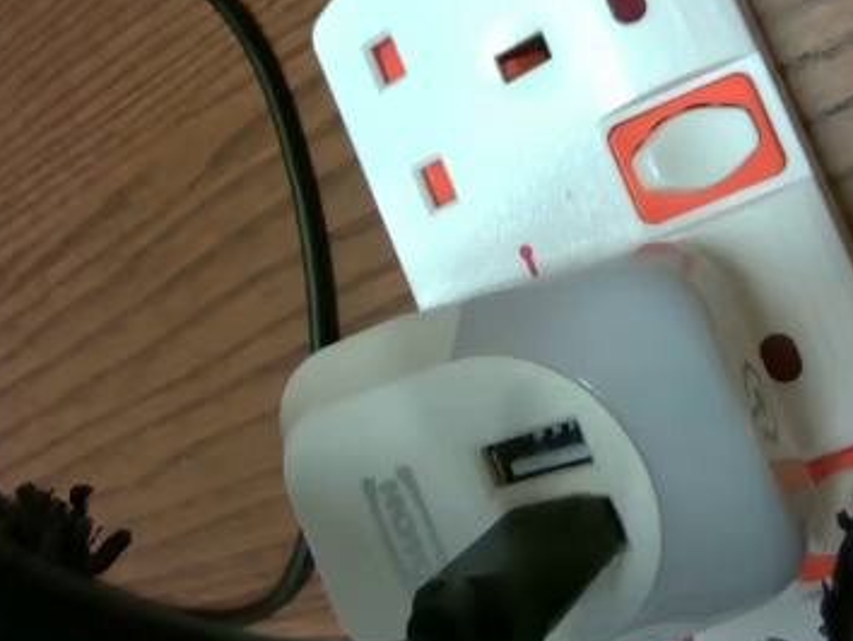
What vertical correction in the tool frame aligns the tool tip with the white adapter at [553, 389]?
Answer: 2.1 cm up.
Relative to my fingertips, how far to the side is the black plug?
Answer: 0.2 cm to the right.
